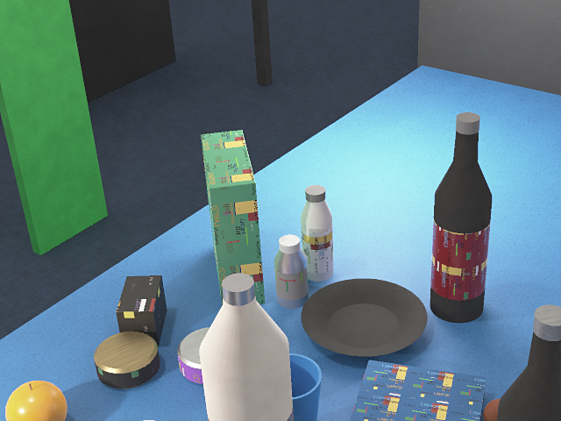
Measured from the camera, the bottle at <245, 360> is 83cm away.
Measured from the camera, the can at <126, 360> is 116cm away.
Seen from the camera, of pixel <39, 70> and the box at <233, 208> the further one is pixel <39, 70>.
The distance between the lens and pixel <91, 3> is 384cm.
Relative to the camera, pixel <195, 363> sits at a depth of 115cm.
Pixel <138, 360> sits 116cm from the camera.
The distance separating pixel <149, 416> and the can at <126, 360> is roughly 8cm.
